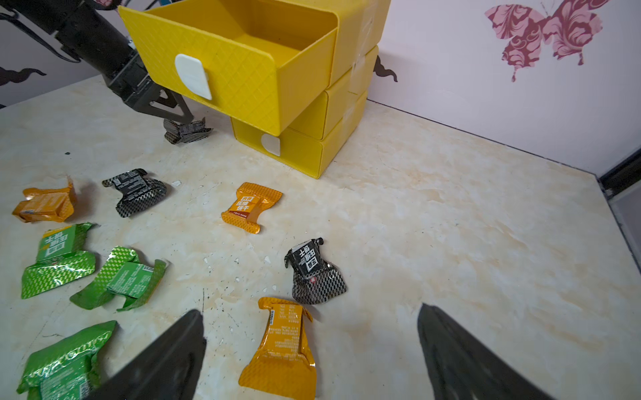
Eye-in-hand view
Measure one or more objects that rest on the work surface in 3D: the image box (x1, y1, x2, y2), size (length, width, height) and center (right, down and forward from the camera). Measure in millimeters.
1. green snack packet: [70, 246, 166, 312], [74, 64, 20], [-222, 87, 254] mm
2. black snack packet: [284, 238, 347, 304], [65, 61, 22], [-9, 84, 283] mm
3. orange snack packet: [221, 182, 282, 234], [76, 64, 22], [-104, 6, 334] mm

